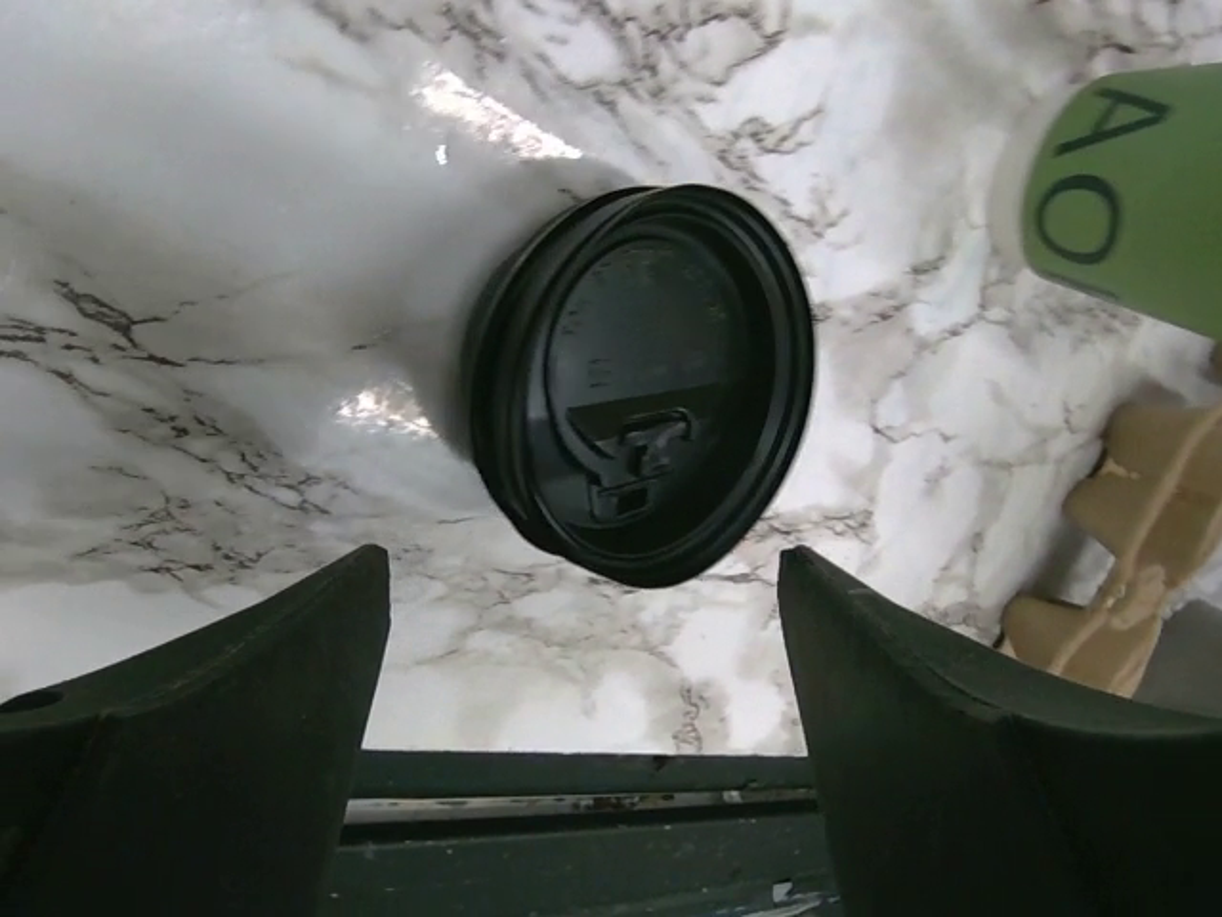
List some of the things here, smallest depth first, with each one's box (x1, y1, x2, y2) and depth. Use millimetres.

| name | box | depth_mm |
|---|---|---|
| black plastic cup lid | [466, 185, 815, 588] | 180 |
| green cup | [989, 65, 1222, 340] | 215 |
| brown cardboard cup carrier | [1001, 405, 1222, 697] | 326 |

